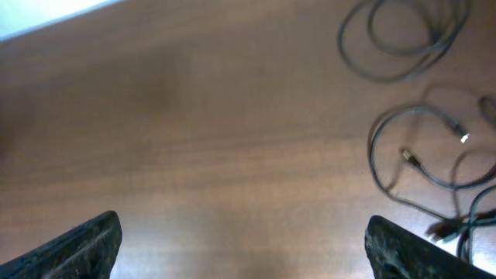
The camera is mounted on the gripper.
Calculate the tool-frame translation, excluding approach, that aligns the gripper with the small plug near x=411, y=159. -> right by 27.1 cm, down by 13.2 cm
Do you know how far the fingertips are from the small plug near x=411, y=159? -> 42.0 cm
